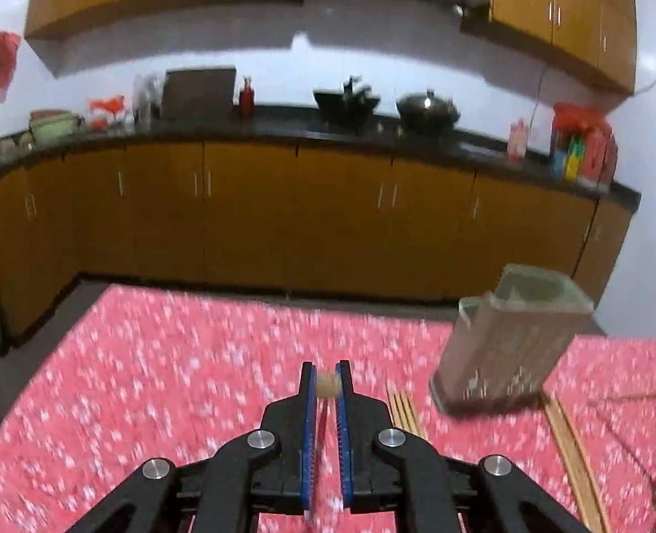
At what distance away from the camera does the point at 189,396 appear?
0.975 feet

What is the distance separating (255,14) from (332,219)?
1.26 metres

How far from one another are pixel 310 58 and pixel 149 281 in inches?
56.55

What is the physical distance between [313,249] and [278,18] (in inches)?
51.11

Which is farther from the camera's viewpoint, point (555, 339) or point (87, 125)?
point (87, 125)

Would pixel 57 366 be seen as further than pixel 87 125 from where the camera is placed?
No

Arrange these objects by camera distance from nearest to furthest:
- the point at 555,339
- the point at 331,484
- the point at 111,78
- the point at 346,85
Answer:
the point at 331,484, the point at 555,339, the point at 346,85, the point at 111,78

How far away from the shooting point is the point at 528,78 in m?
1.60

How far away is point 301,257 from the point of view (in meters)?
1.50

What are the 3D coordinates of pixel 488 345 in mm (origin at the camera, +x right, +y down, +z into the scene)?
(138, 66, 265)

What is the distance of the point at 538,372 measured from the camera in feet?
0.98

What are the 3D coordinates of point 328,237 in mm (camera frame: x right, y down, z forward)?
(4, -125, 1456)

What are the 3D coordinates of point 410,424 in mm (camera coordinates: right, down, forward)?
(79, 149, 293)

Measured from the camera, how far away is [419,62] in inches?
63.05

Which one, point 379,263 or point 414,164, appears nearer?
point 414,164

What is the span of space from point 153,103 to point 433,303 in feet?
6.15

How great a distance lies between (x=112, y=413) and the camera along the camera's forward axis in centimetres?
25.6

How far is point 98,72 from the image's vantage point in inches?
59.10

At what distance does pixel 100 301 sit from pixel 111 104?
1.79m

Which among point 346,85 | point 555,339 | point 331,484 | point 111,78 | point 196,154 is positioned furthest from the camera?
point 111,78

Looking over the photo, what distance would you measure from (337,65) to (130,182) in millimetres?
1203

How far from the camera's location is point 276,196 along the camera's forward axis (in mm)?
1365

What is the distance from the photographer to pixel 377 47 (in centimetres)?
156.8
